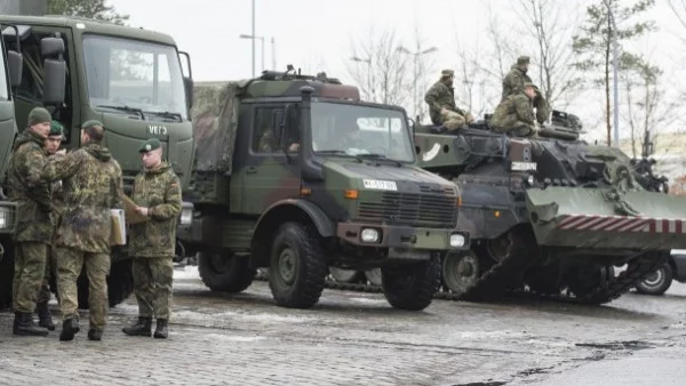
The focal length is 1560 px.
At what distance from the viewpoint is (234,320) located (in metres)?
16.2

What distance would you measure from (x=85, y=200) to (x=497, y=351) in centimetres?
388

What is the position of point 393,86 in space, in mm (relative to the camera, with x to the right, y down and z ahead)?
(1700, -3572, 52188)

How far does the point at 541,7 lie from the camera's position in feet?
135

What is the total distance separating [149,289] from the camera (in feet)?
45.6

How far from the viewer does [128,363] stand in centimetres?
1166

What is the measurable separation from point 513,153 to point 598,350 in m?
7.23

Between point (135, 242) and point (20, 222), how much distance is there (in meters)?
1.10

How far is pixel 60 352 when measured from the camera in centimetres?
1227

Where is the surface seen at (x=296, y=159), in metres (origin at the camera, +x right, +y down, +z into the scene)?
(-0.54, -0.40, 18.31)

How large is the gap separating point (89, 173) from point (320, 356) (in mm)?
2492

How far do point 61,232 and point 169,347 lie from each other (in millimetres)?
1328

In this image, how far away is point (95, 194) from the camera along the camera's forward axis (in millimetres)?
13109

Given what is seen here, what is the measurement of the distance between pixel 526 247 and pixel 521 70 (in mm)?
2968

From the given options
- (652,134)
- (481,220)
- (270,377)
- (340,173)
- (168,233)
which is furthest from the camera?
(652,134)

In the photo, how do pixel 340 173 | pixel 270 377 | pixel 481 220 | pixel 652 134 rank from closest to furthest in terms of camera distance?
pixel 270 377 < pixel 340 173 < pixel 481 220 < pixel 652 134

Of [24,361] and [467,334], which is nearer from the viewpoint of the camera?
[24,361]

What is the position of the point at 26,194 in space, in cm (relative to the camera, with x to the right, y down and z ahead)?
(-267, 1, 1320)

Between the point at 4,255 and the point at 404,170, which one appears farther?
the point at 404,170

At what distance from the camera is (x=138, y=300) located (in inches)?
548

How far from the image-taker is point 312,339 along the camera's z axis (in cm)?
1437

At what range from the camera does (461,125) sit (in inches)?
883
